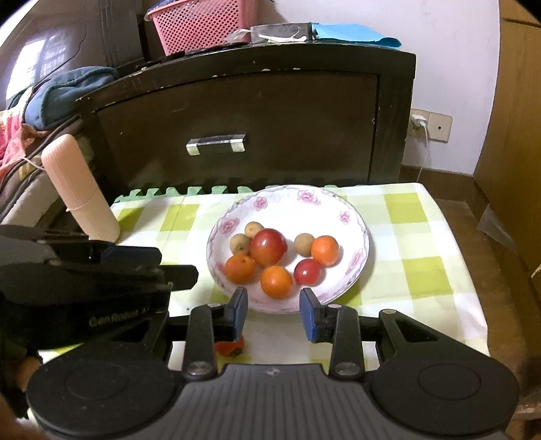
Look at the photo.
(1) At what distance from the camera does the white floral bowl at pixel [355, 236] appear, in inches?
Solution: Approximately 11in.
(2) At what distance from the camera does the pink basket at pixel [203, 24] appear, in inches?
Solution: Approximately 15in.
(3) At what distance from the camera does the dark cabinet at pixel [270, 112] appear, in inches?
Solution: Approximately 12in.
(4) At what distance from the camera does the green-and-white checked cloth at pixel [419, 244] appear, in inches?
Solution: Approximately 11in.
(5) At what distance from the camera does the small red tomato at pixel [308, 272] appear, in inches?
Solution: Approximately 10in.
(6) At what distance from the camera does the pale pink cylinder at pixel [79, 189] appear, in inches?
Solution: Approximately 10in.
